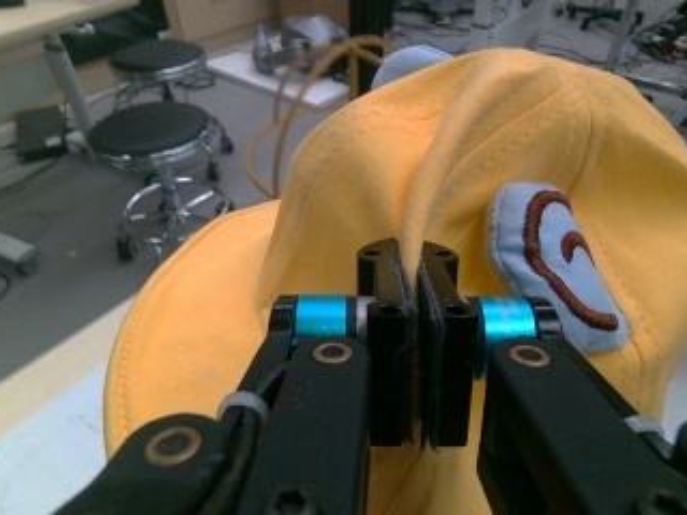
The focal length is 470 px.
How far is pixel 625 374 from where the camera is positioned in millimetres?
119

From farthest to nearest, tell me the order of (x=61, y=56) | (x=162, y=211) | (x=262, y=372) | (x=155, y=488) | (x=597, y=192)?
(x=61, y=56) → (x=162, y=211) → (x=597, y=192) → (x=262, y=372) → (x=155, y=488)

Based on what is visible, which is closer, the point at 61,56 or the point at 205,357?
the point at 205,357

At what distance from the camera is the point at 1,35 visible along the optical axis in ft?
3.670

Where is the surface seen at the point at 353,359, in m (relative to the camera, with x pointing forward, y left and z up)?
(0.070, -0.002, -0.015)

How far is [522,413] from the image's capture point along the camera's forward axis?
6.1cm

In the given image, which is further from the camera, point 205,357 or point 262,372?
point 205,357

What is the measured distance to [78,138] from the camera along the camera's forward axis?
196.5 cm

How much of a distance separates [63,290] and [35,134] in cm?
97.7

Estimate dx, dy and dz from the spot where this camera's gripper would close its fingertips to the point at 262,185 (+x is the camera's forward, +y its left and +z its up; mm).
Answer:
(1647, 313, 277)

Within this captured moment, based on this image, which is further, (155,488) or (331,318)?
(331,318)

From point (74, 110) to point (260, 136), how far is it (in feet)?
2.308

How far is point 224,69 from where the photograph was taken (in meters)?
2.534

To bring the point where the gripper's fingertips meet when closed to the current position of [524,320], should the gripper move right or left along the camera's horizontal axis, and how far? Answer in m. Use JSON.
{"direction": "right", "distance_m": 0.019}

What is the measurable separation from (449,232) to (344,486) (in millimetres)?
103

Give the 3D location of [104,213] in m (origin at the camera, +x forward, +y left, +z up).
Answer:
(1.655, 0.837, 0.155)

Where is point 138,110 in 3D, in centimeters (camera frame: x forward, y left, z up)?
(129.6, 56.3, 40.5)

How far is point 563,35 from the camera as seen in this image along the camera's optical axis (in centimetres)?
311.8

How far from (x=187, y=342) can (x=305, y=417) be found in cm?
10.7

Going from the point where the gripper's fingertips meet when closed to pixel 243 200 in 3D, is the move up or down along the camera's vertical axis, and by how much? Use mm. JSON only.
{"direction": "up", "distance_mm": 213}

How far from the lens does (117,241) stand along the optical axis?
146.6 centimetres

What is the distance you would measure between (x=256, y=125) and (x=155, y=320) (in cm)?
208.0

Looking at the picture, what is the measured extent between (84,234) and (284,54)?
1348 mm

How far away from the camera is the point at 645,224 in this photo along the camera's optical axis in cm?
14.5

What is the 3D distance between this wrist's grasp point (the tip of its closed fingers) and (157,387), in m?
0.079

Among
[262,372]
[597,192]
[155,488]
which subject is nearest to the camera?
[155,488]

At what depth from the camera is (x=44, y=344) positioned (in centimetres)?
124.0
